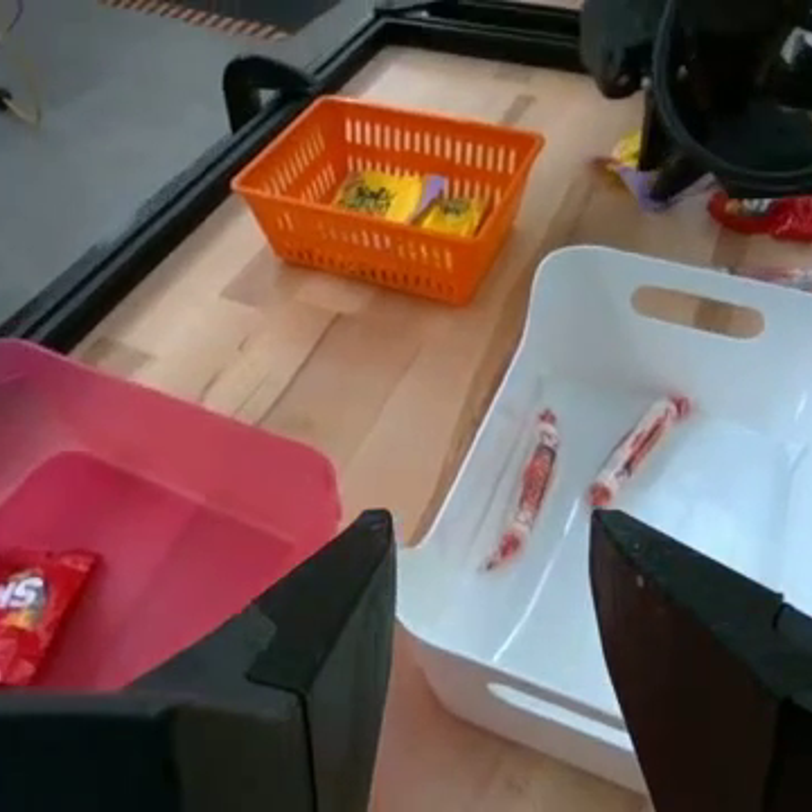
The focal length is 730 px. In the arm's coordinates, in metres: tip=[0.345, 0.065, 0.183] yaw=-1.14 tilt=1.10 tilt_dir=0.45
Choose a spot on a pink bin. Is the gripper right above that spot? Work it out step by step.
Pink bin: pixel (39, 488)
Where the gripper would land: below the picture
Offset right in the picture ≈ -0.203 m
Offset up in the picture ≈ 0.150 m
Picture right, in the arm's axes = (cos(yaw), sin(yaw)) = (cos(-1.14), sin(-1.14)) = (0.418, -0.909)
Picture up, in the arm's axes = (-sin(yaw), cos(yaw)) = (0.909, 0.418)
Move = offset right × picture right + offset up × picture up = -0.203 × (0.418, -0.909) + 0.150 × (0.909, 0.418) = (0.051, 0.247) m
New position = tip + move = (0.345, 0.065) + (0.051, 0.247) = (0.396, 0.312) m
Distance to move = √(0.051² + 0.247²) = 0.252 m
Lined up (within 0.02 m)? 0.252 ≥ 0.02, so no
